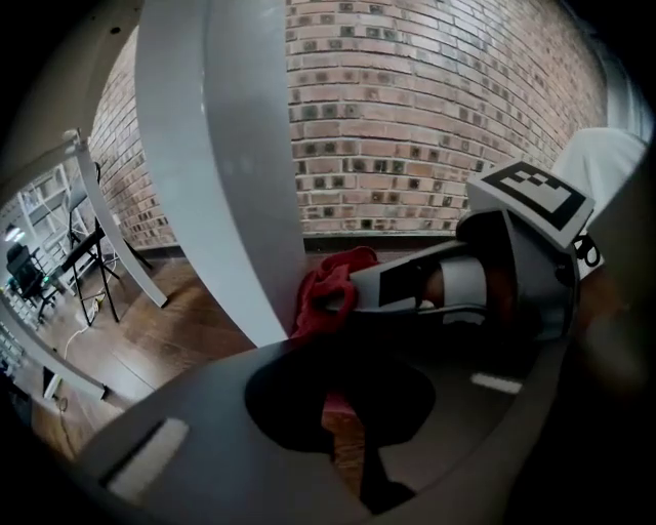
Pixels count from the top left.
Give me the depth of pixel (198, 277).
roughly 61 centimetres

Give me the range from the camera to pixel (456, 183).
roughly 49 centimetres

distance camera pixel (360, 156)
roughly 47 centimetres

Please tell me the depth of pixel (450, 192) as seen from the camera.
roughly 52 centimetres

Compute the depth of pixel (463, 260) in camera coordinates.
roughly 6 centimetres

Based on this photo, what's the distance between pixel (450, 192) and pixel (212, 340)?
roughly 102 centimetres

